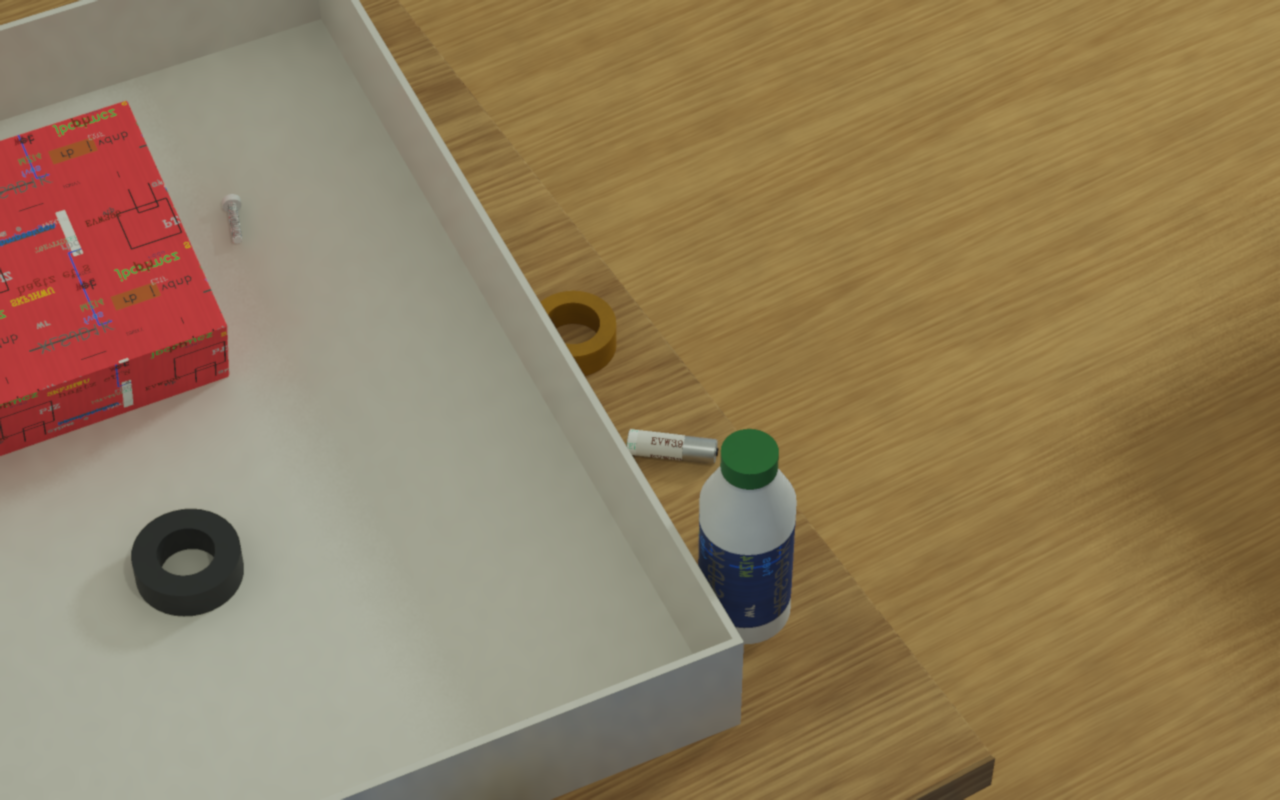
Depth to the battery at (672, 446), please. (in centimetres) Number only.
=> 176
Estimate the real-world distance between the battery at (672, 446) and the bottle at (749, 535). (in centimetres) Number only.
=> 16
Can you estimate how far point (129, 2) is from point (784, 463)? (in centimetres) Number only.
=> 96
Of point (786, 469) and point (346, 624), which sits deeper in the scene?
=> point (786, 469)
